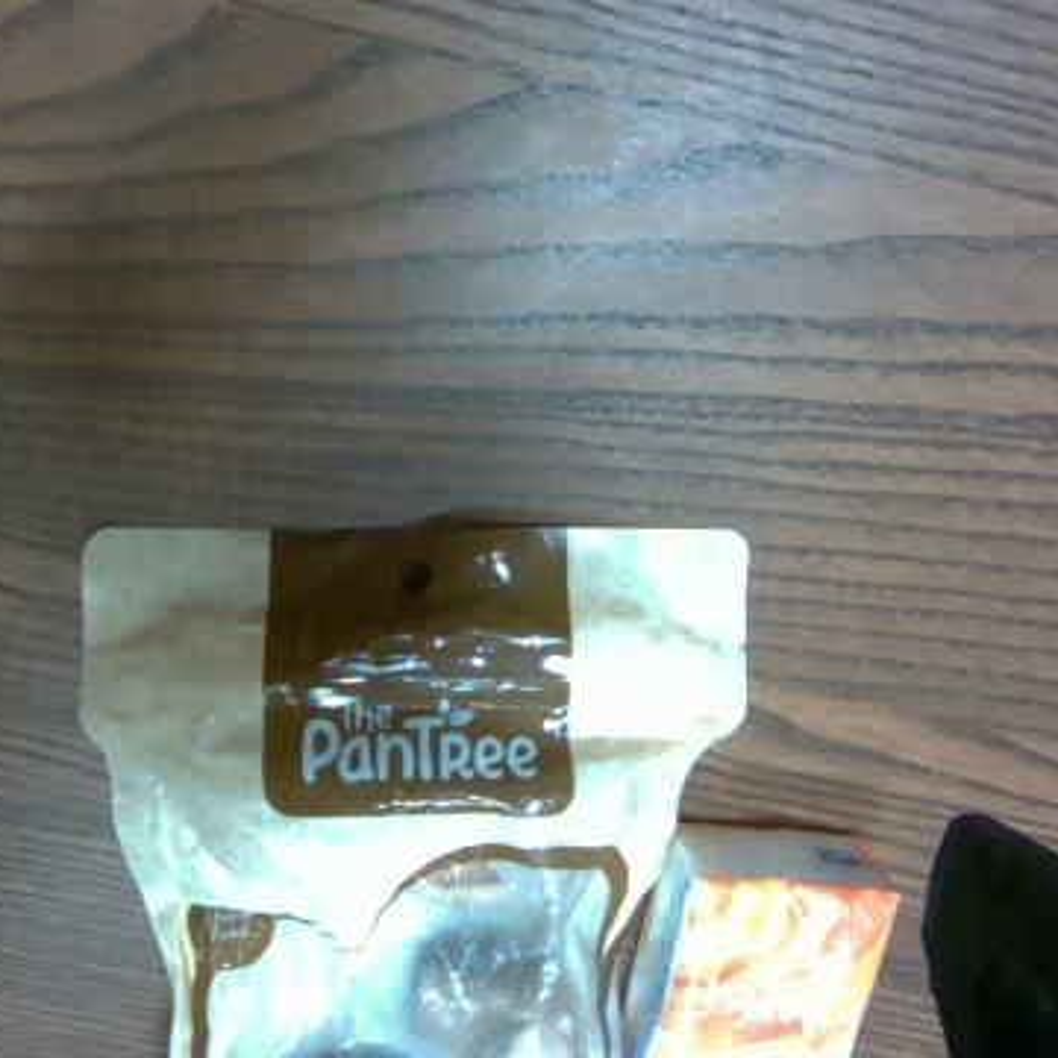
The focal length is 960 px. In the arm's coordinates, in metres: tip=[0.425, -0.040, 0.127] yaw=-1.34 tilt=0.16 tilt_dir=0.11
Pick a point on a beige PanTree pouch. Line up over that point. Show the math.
Beige PanTree pouch: at (407, 709)
Where the gripper would land: (392, 512)
Gap right in the picture ≈ 0.003 m
Gap up in the picture ≈ -0.039 m
Picture right, in the arm's axes = (cos(yaw), sin(yaw)) = (cos(-1.34), sin(-1.34)) = (0.229, -0.973)
Picture up, in the arm's axes = (-sin(yaw), cos(yaw)) = (0.973, 0.229)
Move = gap right × picture right + gap up × picture up = 0.003 × (0.229, -0.973) + (-0.039) × (0.973, 0.229) = (-0.037, -0.012) m
Target = tip + move = (0.425, -0.040) + (-0.037, -0.012) = (0.388, -0.052) m
Length of the move = √((-0.037)² + (-0.012)²) = 0.039 m
Lined up before moving (within 0.02 m)? 0.039 ≥ 0.02, so no
